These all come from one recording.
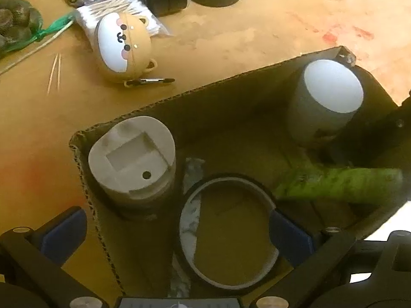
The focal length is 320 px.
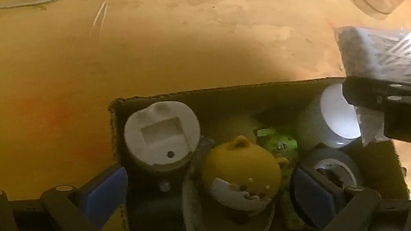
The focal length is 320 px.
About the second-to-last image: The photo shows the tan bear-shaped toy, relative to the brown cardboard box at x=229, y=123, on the left.
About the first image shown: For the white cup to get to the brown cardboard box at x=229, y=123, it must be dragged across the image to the left.
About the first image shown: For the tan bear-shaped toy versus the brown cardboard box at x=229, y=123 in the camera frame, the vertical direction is up.
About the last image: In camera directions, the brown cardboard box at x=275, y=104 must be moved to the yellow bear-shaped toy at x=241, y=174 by 0.035 metres left, 0.051 metres down and 0.054 metres back.
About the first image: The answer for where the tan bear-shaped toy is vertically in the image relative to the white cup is up.
